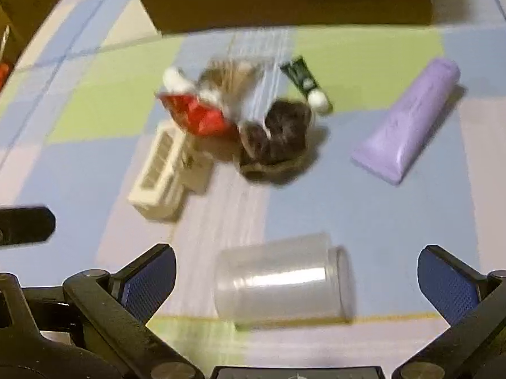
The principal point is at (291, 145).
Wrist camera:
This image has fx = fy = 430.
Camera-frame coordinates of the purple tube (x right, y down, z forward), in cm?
6.6, 0.3, 30.2
